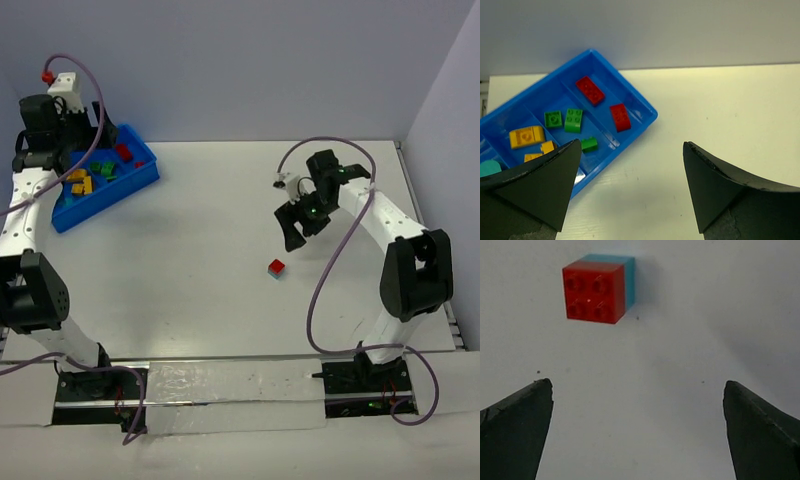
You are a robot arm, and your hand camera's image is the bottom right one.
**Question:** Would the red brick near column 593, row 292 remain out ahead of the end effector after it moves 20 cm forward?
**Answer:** No.

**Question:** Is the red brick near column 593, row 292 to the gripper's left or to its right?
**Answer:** Left.

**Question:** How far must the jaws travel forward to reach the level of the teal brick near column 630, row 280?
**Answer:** Approximately 94 mm.

